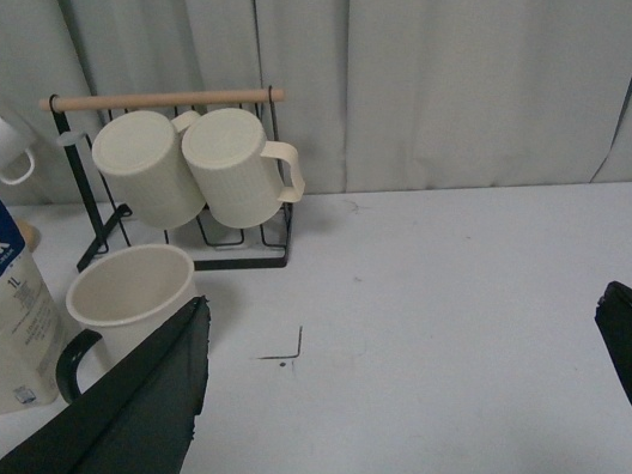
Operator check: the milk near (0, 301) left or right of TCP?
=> Left
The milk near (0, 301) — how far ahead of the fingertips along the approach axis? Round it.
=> 7 inches
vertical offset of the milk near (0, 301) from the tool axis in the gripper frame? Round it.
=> Down 6 inches
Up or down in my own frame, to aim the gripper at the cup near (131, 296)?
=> Down
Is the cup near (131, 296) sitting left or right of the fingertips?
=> Left
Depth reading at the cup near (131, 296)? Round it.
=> 17 inches
